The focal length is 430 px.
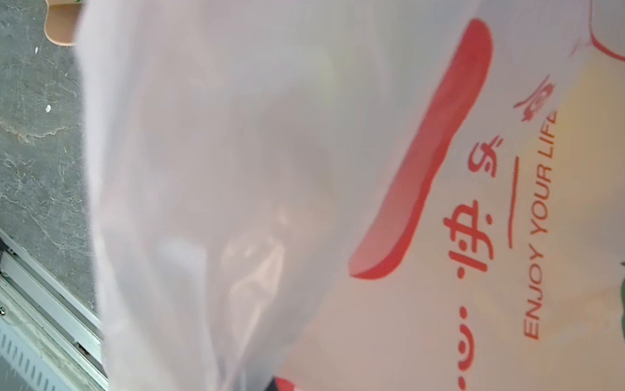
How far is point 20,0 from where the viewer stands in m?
0.396

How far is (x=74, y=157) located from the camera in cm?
40.4

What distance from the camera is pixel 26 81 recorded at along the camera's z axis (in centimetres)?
41.0

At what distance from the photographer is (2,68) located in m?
0.419

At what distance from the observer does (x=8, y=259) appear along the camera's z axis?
0.459 meters

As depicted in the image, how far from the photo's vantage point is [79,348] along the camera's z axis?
44.1 cm

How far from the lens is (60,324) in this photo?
44.5 cm
